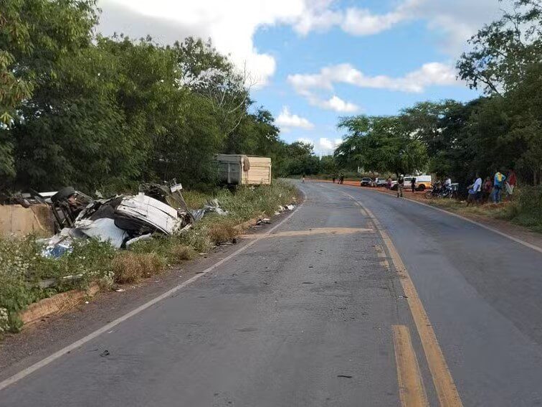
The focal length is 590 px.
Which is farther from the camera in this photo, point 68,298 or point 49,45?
point 49,45

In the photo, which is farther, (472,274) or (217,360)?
(472,274)

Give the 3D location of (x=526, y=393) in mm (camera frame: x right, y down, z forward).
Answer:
(2030, 1504, 4585)

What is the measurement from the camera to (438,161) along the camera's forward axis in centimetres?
4998

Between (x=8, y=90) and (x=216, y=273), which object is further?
(x=216, y=273)

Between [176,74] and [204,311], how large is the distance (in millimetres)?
15705

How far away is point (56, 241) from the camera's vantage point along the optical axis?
1171cm

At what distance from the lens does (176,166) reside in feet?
98.1

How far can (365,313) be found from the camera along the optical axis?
24.0 feet

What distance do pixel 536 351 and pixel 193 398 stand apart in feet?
11.0

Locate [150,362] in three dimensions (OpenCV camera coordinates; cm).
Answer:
(-114, 150, 558)

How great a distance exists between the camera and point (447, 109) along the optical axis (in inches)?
2047

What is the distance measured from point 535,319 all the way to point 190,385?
4.30 metres

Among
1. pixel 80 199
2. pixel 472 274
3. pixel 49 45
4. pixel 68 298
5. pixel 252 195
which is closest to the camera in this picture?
pixel 68 298

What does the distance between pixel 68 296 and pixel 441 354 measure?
5.28m

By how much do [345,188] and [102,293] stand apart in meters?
56.1

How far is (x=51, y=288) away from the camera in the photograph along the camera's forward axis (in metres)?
8.46

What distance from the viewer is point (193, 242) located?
45.3ft

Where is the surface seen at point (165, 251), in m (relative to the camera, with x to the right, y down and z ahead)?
(-2.18, 1.00, 12.31)

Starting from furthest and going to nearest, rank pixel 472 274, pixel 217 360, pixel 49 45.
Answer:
pixel 49 45, pixel 472 274, pixel 217 360

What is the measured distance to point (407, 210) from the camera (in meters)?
28.0

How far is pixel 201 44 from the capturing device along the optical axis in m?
36.8

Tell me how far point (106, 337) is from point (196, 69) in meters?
32.5
